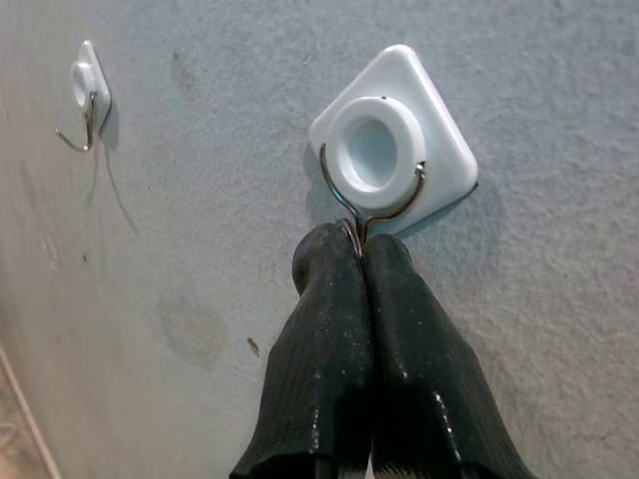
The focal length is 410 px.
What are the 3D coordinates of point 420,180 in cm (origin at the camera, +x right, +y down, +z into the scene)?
(2.5, -1.3, 9.9)

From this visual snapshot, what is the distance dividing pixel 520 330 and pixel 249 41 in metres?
0.13

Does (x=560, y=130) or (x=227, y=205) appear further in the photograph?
(x=227, y=205)

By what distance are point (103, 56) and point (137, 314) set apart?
17.7 cm

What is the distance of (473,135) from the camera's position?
95 mm

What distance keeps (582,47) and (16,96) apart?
513 mm

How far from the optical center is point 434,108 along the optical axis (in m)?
0.10

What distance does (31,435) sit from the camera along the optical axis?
102.3cm

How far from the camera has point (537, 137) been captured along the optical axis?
8.7 centimetres

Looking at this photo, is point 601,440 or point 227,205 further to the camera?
point 227,205

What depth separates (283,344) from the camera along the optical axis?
6.5cm

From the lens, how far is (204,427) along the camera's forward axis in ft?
0.84

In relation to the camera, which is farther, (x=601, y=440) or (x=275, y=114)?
(x=275, y=114)

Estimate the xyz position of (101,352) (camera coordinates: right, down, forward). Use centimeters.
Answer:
(-22.1, 12.0, 40.5)

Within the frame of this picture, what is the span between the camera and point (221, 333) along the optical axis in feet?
0.69

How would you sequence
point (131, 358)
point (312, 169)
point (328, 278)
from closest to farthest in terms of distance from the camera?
point (328, 278) < point (312, 169) < point (131, 358)

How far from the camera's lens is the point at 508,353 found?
103 millimetres

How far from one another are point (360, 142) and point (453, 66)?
3.0cm

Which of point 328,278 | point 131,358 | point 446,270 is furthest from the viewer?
point 131,358

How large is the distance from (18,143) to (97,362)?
267 mm

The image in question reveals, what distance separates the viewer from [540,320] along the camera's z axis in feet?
0.31

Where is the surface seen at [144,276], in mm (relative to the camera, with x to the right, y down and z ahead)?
(-119, 29, 271)
